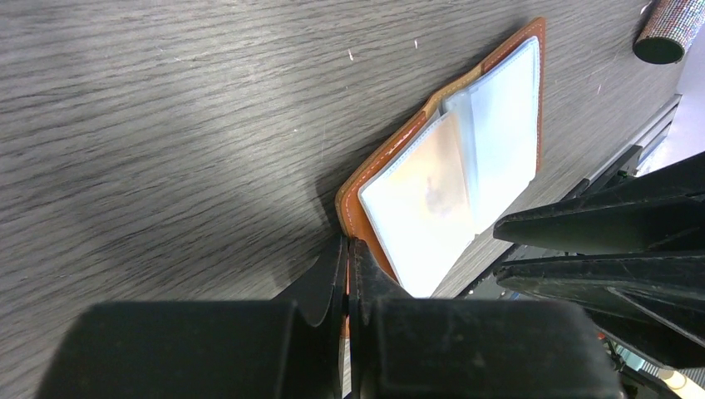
(1) Tell me: the point at 112,199 or the point at 255,260, which is nearer the camera? Use a full sentence.
Solution: Of the point at 112,199 and the point at 255,260, the one in front from the camera's view is the point at 112,199.
(2) Tell me: the point at 580,281 or the point at 678,32, which is nearer the camera? Use a full sentence.
Solution: Of the point at 580,281 and the point at 678,32, the one in front from the camera's view is the point at 580,281.
(3) Tell me: the point at 602,290 or the point at 592,57, which is nearer the camera? Use a full sentence.
Solution: Of the point at 602,290 and the point at 592,57, the one in front from the camera's view is the point at 602,290.
(4) What distance is there between the point at 580,281 and the point at 112,199? Use a full sentence.
Solution: As the crow flies, the point at 580,281 to the point at 112,199 is 14.7 centimeters.
